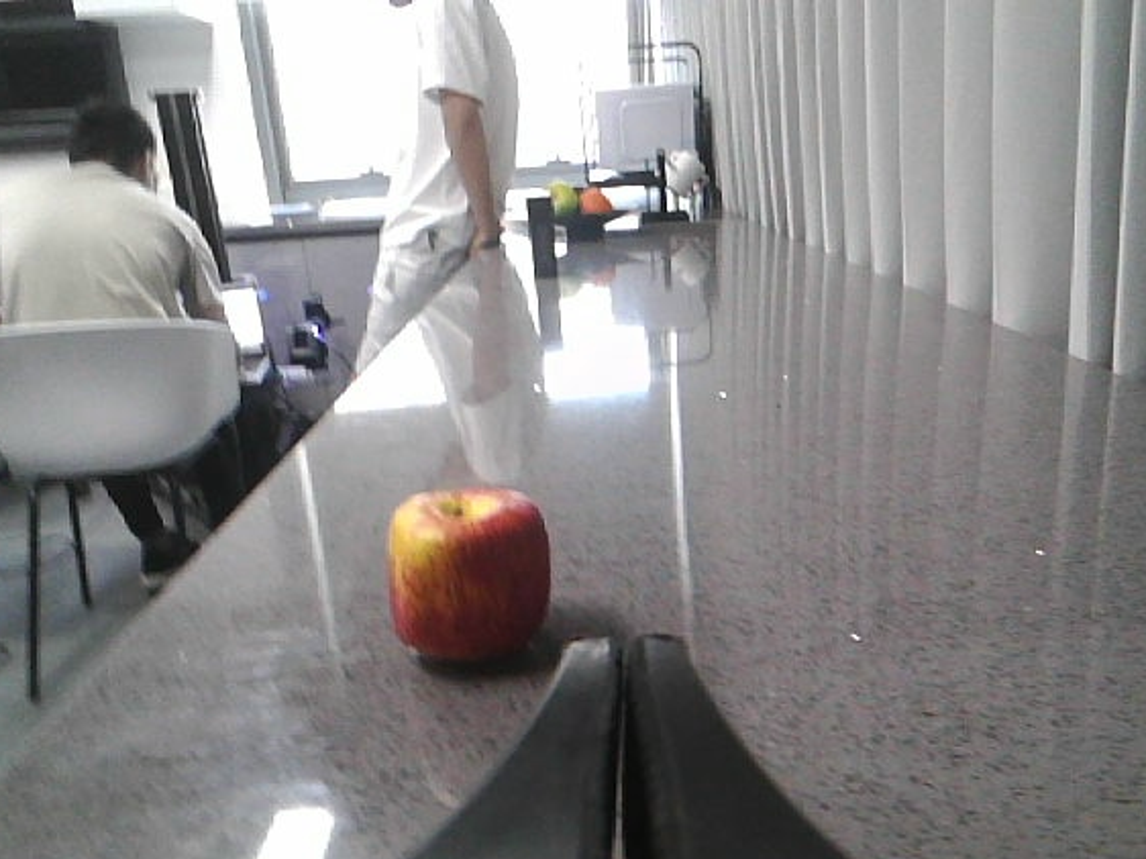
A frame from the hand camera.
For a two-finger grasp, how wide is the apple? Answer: Approx. 2.6in.
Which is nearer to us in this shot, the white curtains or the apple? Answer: The apple.
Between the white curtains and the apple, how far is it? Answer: Approx. 27.4in.
